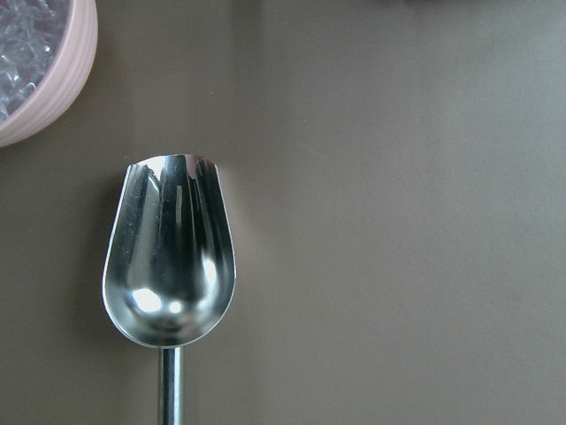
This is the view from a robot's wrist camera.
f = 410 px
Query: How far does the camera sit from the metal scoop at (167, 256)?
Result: 12.5 in
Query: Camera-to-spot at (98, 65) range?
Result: 13.5 in
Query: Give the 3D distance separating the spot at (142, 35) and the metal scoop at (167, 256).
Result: 7.3 in
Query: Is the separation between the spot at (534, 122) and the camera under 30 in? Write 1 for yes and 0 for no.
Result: 1
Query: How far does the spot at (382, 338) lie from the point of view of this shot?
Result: 13.2 in
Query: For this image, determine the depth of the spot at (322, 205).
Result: 13.3 in
